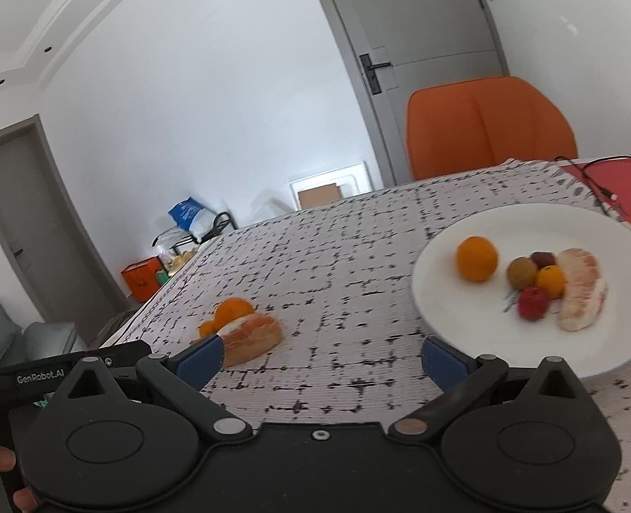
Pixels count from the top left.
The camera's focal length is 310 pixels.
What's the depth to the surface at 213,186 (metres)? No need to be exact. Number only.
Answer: 1.9
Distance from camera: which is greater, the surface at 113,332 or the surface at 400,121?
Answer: surface at 113,332
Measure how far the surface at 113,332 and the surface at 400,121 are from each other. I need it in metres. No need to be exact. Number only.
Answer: 2.6
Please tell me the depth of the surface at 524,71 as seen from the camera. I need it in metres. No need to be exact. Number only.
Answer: 1.0
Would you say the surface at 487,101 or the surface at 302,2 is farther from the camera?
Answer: surface at 302,2
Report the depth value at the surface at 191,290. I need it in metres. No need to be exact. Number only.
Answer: 0.4
